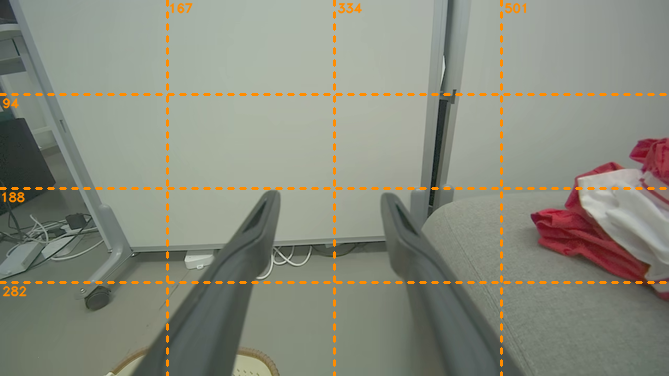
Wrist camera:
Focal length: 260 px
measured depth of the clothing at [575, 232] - 272 mm
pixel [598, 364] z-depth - 185 mm
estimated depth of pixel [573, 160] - 678 mm
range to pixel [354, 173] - 707 mm
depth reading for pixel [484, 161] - 693 mm
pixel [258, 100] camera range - 626 mm
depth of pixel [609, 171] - 265 mm
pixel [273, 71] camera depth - 598 mm
